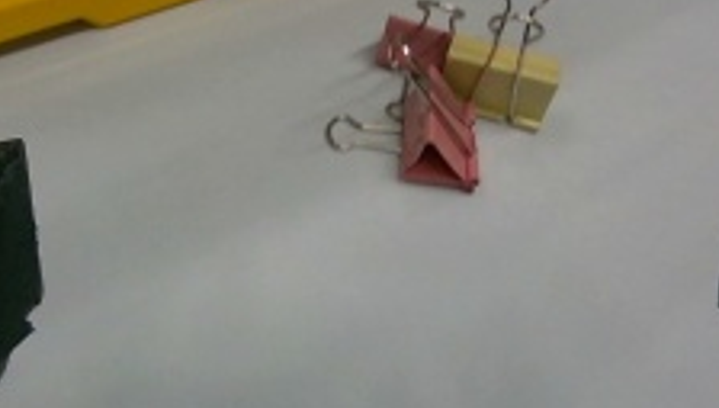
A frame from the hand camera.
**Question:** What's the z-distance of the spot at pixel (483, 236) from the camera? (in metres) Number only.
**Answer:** 0.24

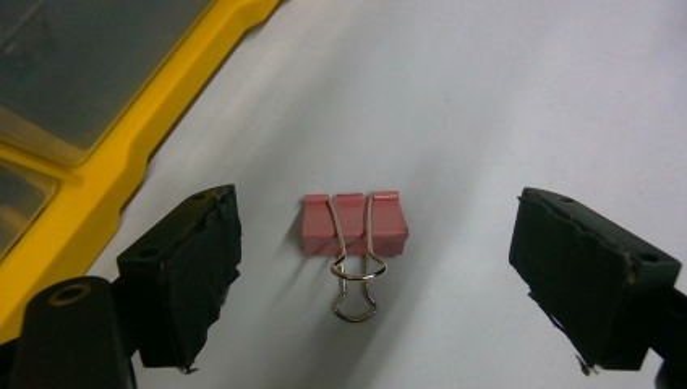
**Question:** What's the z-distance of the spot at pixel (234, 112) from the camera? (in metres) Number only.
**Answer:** 0.17

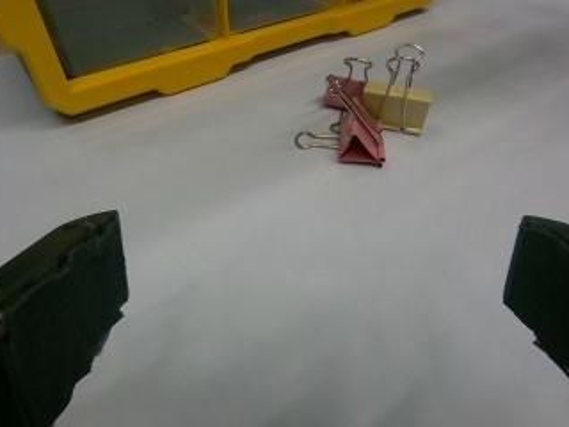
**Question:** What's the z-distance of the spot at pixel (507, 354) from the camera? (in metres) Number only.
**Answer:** 0.15

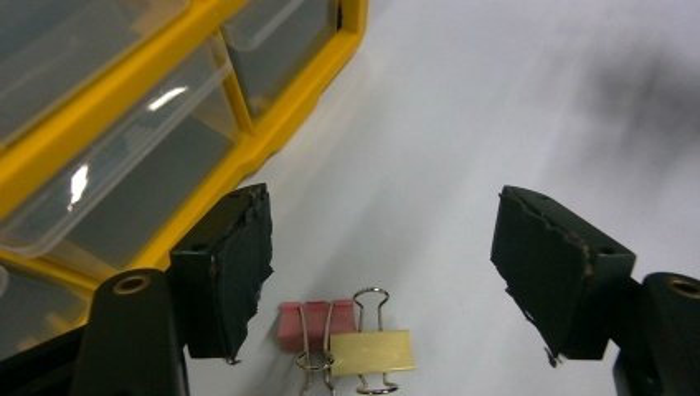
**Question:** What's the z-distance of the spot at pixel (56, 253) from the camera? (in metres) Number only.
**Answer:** 0.15

